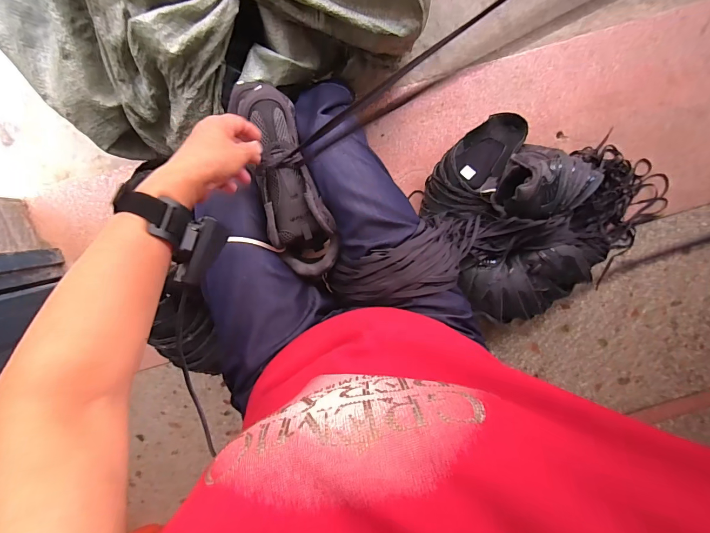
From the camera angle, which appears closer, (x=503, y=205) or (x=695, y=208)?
(x=503, y=205)

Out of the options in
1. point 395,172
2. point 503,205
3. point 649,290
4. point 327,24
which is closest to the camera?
point 327,24

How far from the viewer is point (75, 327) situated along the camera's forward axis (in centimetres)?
23.3

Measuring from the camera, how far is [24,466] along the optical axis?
0.19 meters

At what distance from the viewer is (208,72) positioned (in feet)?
1.91

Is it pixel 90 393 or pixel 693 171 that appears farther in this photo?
pixel 693 171

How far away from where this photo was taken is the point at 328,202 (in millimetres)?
469

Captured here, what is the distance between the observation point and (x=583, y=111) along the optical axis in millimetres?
889

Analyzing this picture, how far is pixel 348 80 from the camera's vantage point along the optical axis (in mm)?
707

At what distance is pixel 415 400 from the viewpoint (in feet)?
0.65

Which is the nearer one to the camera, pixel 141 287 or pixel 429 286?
pixel 141 287

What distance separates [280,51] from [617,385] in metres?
1.24

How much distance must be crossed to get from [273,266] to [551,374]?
0.93 m

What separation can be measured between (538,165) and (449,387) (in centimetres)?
59.7

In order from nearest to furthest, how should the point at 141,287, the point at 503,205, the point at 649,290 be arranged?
the point at 141,287
the point at 503,205
the point at 649,290

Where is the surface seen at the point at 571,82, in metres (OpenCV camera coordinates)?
(0.548, -0.465, 0.880)

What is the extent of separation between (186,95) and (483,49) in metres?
0.73

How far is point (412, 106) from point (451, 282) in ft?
1.94

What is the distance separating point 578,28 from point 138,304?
44.54 inches

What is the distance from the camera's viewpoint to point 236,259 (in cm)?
44.4

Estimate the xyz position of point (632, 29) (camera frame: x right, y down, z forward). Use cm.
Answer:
(69.0, -58.9, 86.7)

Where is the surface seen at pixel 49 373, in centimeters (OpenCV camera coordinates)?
(-18.8, 6.6, 21.5)

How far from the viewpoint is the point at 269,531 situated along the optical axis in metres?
0.15
